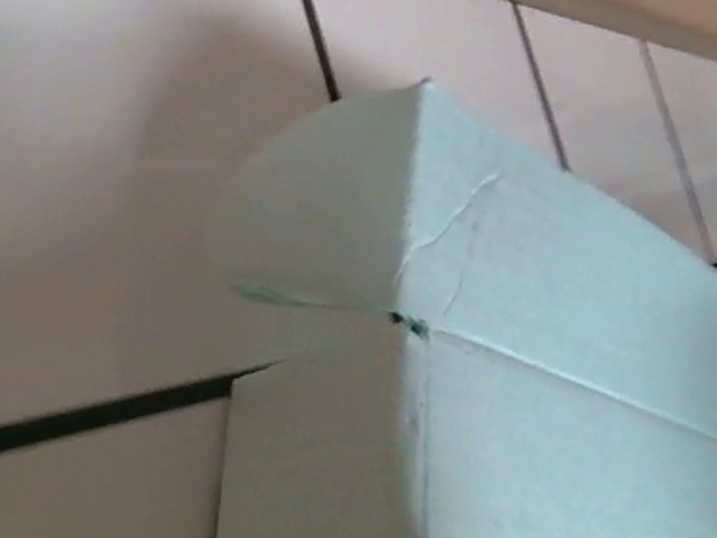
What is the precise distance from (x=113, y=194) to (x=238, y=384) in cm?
3.9

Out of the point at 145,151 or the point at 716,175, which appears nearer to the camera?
the point at 145,151

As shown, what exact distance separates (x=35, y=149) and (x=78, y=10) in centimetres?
3.0

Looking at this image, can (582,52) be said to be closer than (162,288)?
No

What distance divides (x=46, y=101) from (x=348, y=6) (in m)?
0.09

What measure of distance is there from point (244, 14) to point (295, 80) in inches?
0.69

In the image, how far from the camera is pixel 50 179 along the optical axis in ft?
0.39

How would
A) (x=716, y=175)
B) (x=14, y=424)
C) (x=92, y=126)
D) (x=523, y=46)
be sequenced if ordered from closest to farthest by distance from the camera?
(x=14, y=424)
(x=92, y=126)
(x=523, y=46)
(x=716, y=175)

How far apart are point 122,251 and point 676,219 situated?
0.24 metres

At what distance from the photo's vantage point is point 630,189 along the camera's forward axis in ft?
0.92

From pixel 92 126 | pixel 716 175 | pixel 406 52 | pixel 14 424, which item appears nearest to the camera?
pixel 14 424

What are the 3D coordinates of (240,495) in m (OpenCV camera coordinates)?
(-0.019, 0.036, 0.117)

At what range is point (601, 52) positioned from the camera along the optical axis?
0.972ft

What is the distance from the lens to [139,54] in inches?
5.46

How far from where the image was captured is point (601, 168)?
0.879 feet

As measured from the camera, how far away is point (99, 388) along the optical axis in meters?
0.11

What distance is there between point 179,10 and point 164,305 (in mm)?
61

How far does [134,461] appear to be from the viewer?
0.372ft

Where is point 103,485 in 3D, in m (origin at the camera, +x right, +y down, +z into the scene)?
(-0.039, 0.033, 0.108)

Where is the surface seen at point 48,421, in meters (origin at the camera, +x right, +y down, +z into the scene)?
(-0.046, 0.022, 0.105)

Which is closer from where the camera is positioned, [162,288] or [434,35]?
[162,288]

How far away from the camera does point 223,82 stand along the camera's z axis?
0.499 feet

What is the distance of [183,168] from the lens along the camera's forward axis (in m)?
0.14
